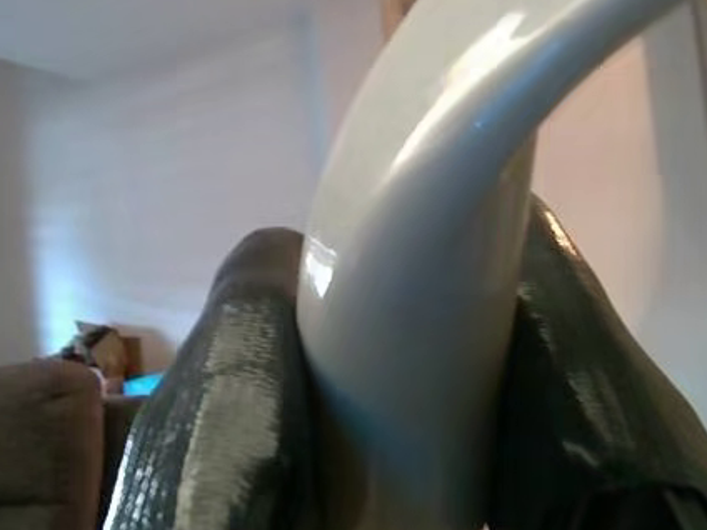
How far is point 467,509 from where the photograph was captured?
0.239 feet

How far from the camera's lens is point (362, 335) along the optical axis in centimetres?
6.3

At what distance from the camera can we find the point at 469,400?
0.067 m

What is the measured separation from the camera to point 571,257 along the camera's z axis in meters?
0.076

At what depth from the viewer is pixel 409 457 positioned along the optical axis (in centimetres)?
6.8

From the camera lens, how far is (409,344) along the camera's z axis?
63 mm

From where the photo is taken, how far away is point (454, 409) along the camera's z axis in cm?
6.6

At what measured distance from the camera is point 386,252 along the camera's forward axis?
59mm

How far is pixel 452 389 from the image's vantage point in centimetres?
6.5
